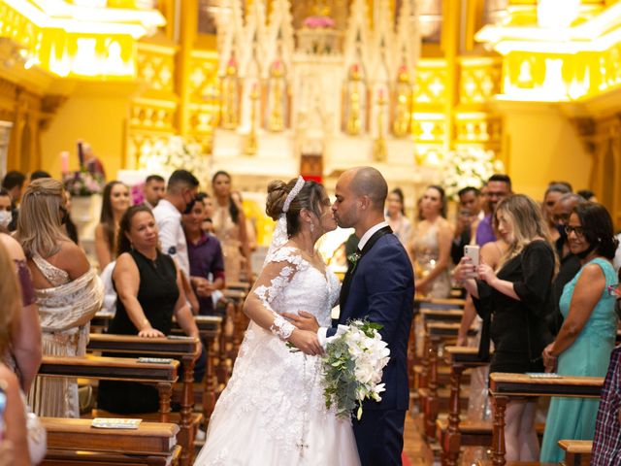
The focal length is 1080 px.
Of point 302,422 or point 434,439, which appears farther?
point 434,439

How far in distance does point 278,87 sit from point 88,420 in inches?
510

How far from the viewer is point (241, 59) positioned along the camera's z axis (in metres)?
17.2

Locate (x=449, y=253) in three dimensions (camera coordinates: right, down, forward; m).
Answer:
(1.25, 0.19, 9.64)

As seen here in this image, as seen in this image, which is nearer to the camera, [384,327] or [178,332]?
[384,327]

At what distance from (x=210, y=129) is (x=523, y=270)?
12786 mm

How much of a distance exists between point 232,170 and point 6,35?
201 inches

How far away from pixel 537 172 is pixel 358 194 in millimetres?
12107

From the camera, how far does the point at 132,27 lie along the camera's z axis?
15.5 metres

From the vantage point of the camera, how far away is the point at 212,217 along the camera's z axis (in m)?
10.5

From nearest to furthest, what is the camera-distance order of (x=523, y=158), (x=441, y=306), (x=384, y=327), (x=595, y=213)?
1. (x=384, y=327)
2. (x=595, y=213)
3. (x=441, y=306)
4. (x=523, y=158)

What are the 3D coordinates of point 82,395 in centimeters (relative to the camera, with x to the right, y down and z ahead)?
(-138, 98, 651)

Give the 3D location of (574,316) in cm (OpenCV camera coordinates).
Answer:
(134, 42, 545)

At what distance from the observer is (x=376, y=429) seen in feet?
14.1

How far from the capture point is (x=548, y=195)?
809cm

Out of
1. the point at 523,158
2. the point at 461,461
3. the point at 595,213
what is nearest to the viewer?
the point at 595,213

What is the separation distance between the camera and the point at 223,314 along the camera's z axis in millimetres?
8914

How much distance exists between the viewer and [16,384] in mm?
2537

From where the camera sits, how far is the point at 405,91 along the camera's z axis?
1730 cm

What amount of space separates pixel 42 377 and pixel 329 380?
81.9 inches

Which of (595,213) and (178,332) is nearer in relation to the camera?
(595,213)

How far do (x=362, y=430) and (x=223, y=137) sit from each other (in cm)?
1307

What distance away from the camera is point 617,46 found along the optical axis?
46.2 ft
